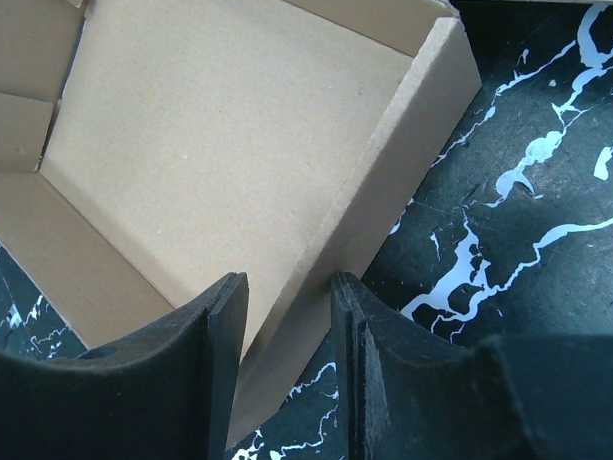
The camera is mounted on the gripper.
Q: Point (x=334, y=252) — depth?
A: 5 in
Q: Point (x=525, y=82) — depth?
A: 6 in
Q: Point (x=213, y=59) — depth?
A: 9 in
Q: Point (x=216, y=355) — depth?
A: 4 in
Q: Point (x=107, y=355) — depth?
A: 3 in
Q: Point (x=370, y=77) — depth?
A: 7 in
